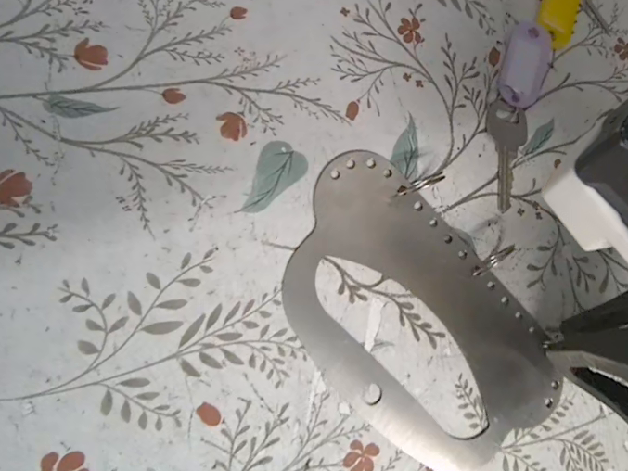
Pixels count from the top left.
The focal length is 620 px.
The distance from the camera to the spot at pixel column 520, row 51 comes out to 30 cm.
The camera's distance to the spot at pixel column 515, row 163 is greater than its distance to the spot at pixel column 93, row 409 by 5 cm.
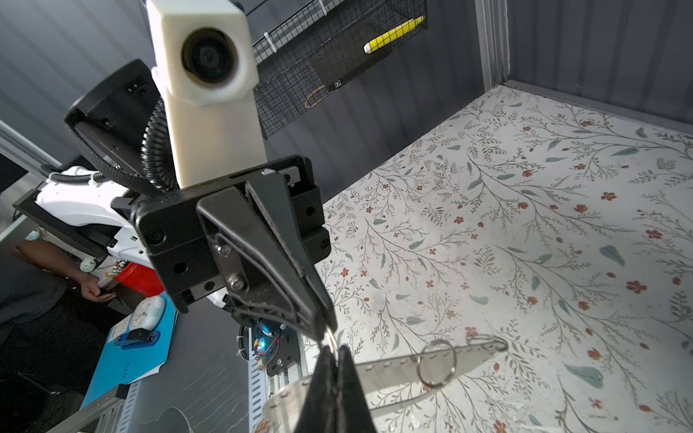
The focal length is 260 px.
The distance from the camera to the spot at pixel column 432, row 95 comes out to 73 cm.
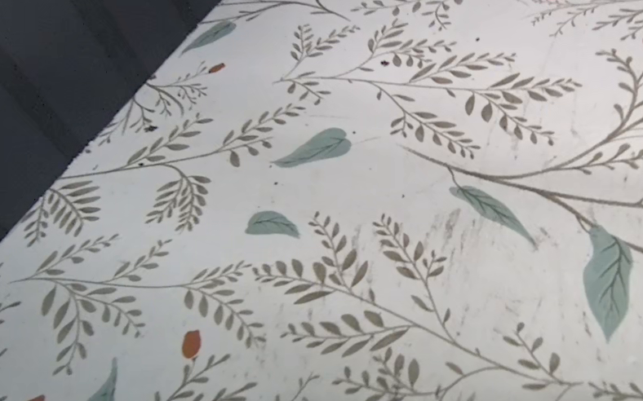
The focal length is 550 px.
The distance from the camera to the spot at pixel column 498, row 77 comes out to 23 cm.
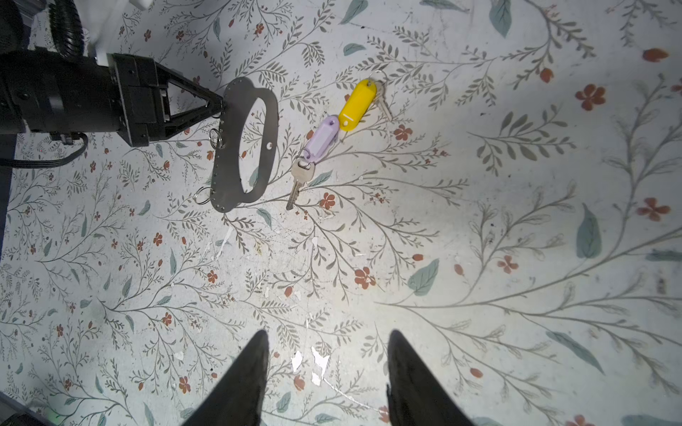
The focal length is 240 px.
The distance from the camera to the spot at pixel column 411, row 240 comes out to 20 cm.
